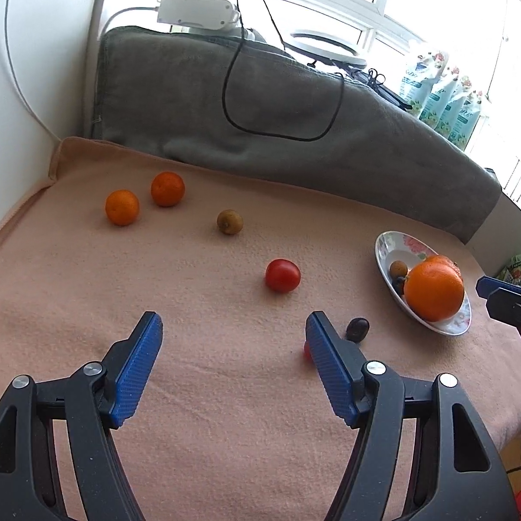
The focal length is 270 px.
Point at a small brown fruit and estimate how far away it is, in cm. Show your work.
Location: (228, 221)
Endpoints: (220, 212), (239, 231)
Span in the image = √((239 − 220)² + (231 − 212)²) = 27 px
True span ≈ 2.9 cm
Distance = focal length × true span / span in the image = 270 × 2.9 / 27 = 29.0 cm
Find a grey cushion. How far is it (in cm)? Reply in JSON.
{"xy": [158, 82], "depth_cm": 29.9}
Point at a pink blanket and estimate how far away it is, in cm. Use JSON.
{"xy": [235, 432], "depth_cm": 14.2}
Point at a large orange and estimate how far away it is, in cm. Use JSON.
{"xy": [433, 289], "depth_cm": 21.2}
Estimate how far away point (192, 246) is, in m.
0.27
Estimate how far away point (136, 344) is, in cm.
8.8
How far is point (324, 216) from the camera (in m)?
0.37
